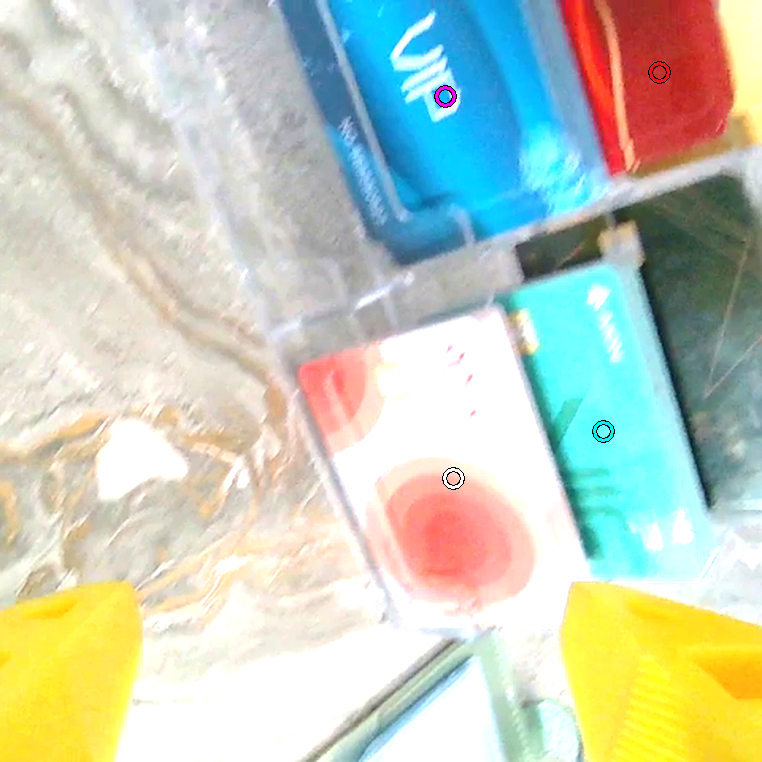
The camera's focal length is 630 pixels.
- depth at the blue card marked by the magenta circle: 140 millimetres
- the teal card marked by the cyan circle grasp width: 31 millimetres
